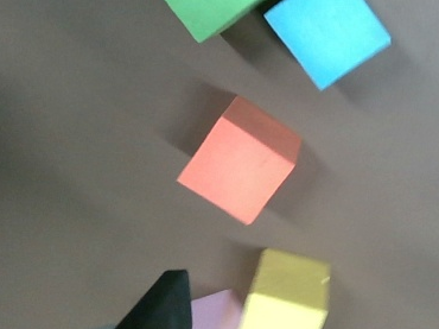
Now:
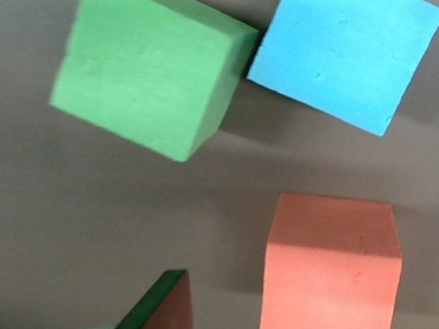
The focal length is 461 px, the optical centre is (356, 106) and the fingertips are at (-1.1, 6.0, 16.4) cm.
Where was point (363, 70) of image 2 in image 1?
[330, 48]
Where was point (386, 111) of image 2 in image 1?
[331, 77]
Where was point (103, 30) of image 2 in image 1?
out of view
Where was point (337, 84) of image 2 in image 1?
[312, 47]
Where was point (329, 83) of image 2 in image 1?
[308, 44]
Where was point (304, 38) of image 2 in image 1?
[307, 11]
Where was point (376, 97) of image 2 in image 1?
[329, 67]
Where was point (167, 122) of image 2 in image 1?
[203, 15]
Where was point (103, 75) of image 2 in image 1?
out of view
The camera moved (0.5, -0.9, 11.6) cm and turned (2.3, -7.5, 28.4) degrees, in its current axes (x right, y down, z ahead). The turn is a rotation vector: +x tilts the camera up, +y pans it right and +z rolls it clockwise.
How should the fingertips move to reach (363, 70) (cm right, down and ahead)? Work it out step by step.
In image 1: (330, 48)
Lens distortion: small
Without the rotation = (330, 48) rotated by (-2.3, 7.5, -28.4) degrees = (368, 71)
Shift in x = 368 - 363 = 5 px, too small to triangulate
Estimated depth ~ 18.7 cm
Right of the camera = (x - centre x) * depth / focal length = (363 - 356) * 18.7 / 461 = 0.3 cm
Down from the camera = (y - centre y) * depth / focal length = (70 - 106) * 18.7 / 461 = -1.5 cm
From the fingertips = (right, down, depth) - fingertips = (0.3, -1.5, 18.7) - (-1.1, 6.0, 16.4) = (1.4, -7.5, 2.3) cm
Between the fingers? no
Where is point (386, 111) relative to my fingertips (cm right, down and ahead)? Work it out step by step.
In image 1: (331, 77)
Lens distortion: small
Without the rotation = (331, 77) rotated by (-2.3, 7.5, -28.4) degrees = (383, 96)
Shift in y = 96 - 111 = -15 px
Pixels from centre = 96 - 106 = -10 px
Depth = (focal length * move down - pixels from centre * move ahead) / shift = (461 * (-0.9) - (-10) * 11.6) / (-15) = (-414.9 - (-116)) / (-15) = -298.9 / (-15) = 19.9 cm
Right of the camera = (x - centre x) * depth / focal length = (386 - 356) * 19.9 / 461 = 1.3 cm
Down from the camera = (y - centre y) * depth / focal length = (111 - 106) * 19.9 / 461 = 0.2 cm
From the fingertips = (right, down, depth) - fingertips = (1.3, 0.2, 19.9) - (-1.1, 6.0, 16.4) = (2.4, -5.8, 3.5) cm
Between the fingers? no
